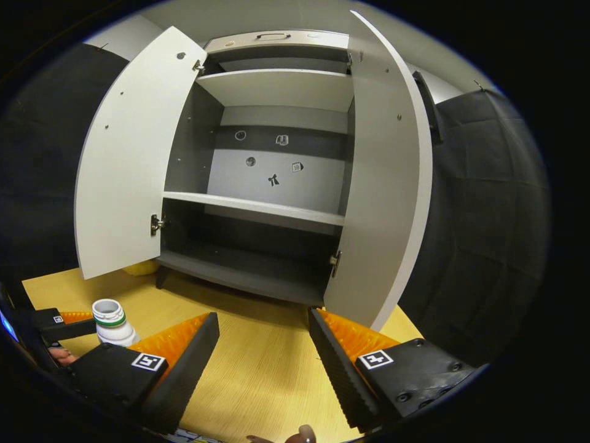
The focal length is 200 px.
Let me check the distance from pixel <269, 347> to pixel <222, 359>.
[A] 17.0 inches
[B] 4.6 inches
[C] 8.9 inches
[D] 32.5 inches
B
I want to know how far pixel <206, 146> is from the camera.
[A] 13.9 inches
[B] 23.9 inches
B
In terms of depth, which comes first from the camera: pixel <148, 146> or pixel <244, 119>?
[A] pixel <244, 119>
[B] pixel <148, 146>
B
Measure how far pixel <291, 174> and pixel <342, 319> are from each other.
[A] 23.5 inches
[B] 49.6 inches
A
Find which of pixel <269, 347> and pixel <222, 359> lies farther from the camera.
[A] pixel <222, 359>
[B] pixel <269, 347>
B
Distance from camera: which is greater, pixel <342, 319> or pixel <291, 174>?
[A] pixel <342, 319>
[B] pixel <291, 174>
B
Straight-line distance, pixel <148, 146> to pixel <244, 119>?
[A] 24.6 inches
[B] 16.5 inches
B
